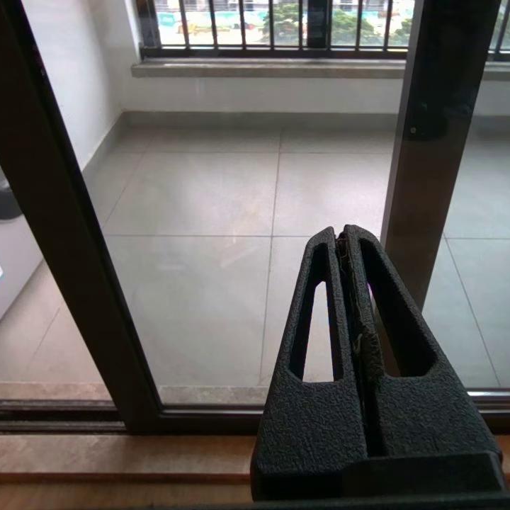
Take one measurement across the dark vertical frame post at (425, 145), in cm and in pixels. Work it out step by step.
True size ≈ 8.0 cm
Edges: (395, 139), (462, 154)
Size in pixels = √((462 - 395)² + (154 - 139)²) = 69 px
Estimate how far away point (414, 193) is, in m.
0.57
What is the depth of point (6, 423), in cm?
96.3
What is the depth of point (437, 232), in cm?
61.2
